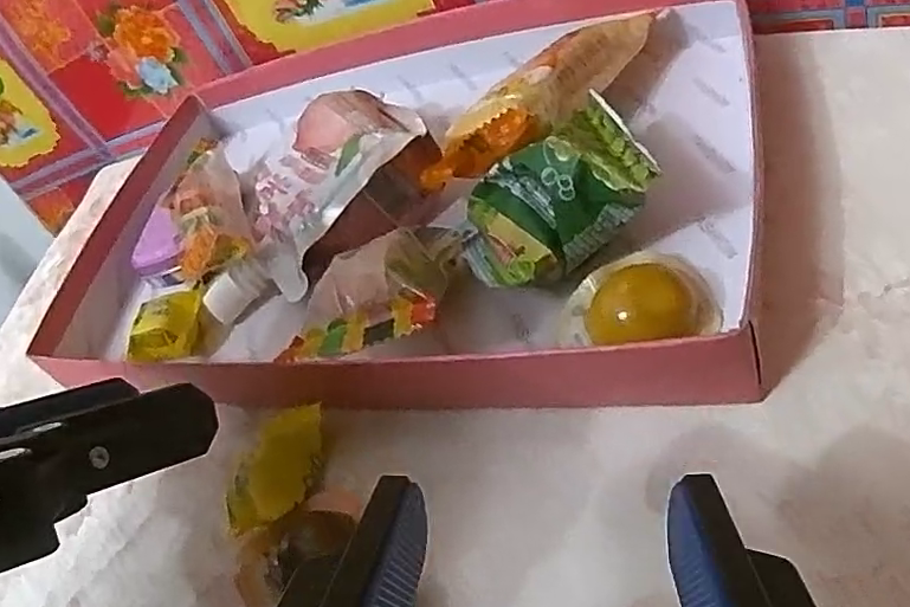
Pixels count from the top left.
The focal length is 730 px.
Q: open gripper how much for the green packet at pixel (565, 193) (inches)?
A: Best guess: 1.4 in.
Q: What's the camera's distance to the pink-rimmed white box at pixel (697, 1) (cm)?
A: That's 26.2 cm.
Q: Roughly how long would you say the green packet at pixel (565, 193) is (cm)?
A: I'd guess 5.9 cm.
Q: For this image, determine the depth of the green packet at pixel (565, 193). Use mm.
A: Depth: 193 mm.
